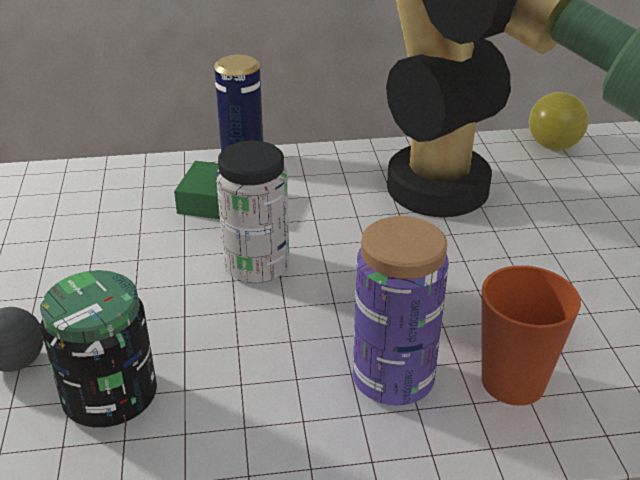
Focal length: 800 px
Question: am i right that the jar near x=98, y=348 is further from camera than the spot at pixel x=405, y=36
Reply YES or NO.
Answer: NO

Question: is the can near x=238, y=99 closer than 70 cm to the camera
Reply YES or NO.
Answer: NO

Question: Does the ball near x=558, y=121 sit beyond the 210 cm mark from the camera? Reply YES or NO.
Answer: NO

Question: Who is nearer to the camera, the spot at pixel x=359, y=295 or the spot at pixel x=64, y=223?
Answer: the spot at pixel x=359, y=295

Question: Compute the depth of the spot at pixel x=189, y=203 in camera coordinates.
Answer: roughly 89 cm

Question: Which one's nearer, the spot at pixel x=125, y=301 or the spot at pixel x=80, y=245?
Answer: the spot at pixel x=125, y=301

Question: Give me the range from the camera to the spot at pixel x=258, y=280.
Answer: roughly 80 cm

